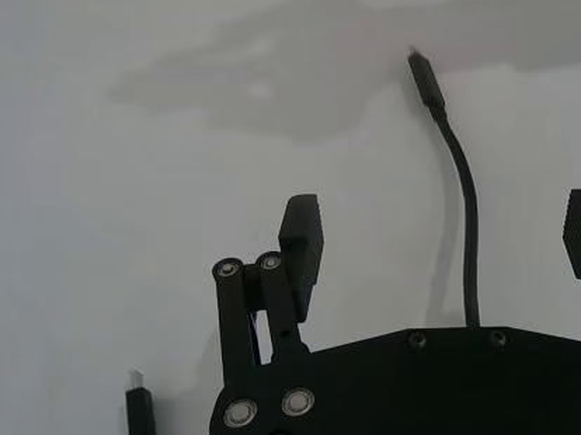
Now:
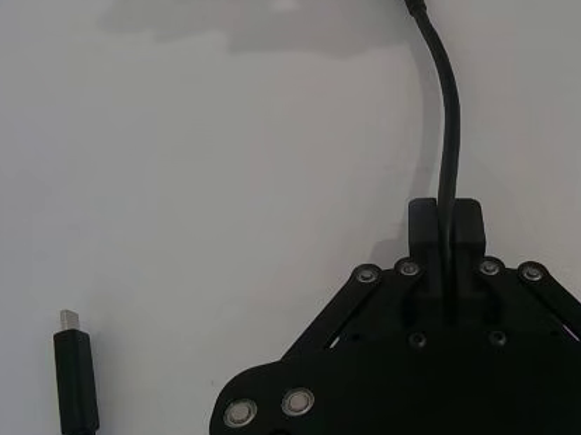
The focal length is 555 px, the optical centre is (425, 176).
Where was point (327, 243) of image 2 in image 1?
[359, 319]
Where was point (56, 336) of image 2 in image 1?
[128, 393]
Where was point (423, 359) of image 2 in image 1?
on the gripper
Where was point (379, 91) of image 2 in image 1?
[407, 189]
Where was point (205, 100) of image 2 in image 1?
[257, 188]
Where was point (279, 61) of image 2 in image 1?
[322, 157]
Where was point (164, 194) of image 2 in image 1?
hidden
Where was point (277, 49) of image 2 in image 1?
[320, 147]
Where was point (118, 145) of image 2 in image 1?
[180, 223]
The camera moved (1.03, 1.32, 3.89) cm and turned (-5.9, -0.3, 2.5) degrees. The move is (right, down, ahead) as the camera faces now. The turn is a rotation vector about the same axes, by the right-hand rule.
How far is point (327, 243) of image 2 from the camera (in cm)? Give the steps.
Match in image 1: (359, 319)
Lens distortion: small
With the camera's turn undone = (359, 319) rotated by (5.9, 0.3, -2.5) degrees = (368, 262)
Shift in x = 368 - 327 = 41 px
Pixels from centre = 368 - 425 = -57 px
Depth = (focal length × move right - pixels from centre × move ahead) / shift = (555 × 1.03 - (-57) × 3.89) / 41 = (571.65 - (-221.73)) / 41 = 793.38 / 41 = 19.4 cm
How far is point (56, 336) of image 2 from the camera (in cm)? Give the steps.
Match in image 1: (128, 393)
Lens distortion: small
With the camera's turn undone = (128, 393) rotated by (5.9, 0.3, -2.5) degrees = (150, 341)
Shift in x = 150 - 56 = 94 px
Pixels from centre = 150 - 425 = -275 px
Depth = (focal length × move right - pixels from centre × move ahead) / shift = (555 × 1.03 - (-275) × 3.89) / 94 = (571.65 - (-1069.75)) / 94 = 1641.4 / 94 = 17.5 cm
